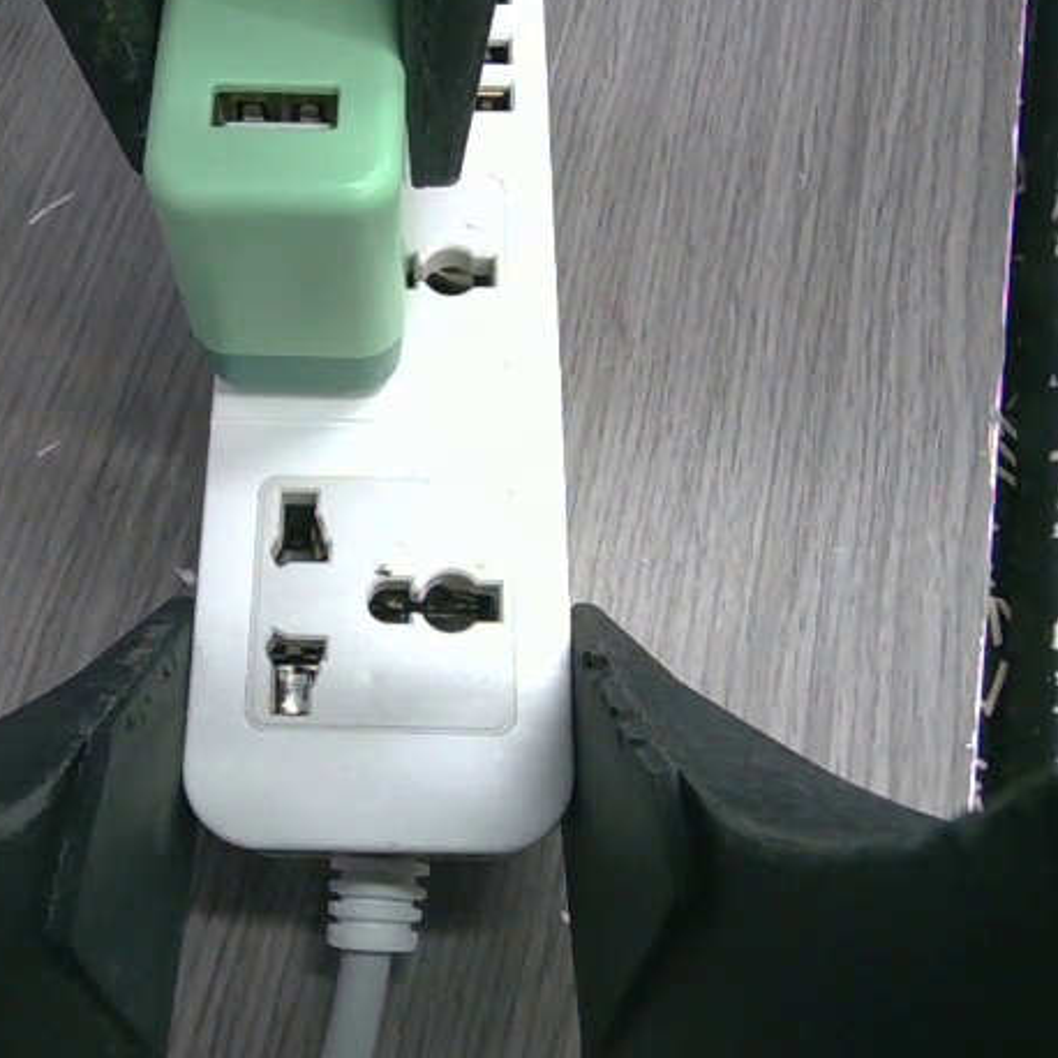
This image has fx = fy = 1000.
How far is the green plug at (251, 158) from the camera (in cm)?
9.9
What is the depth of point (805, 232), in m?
0.187
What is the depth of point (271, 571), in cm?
12.9
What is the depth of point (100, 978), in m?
0.095
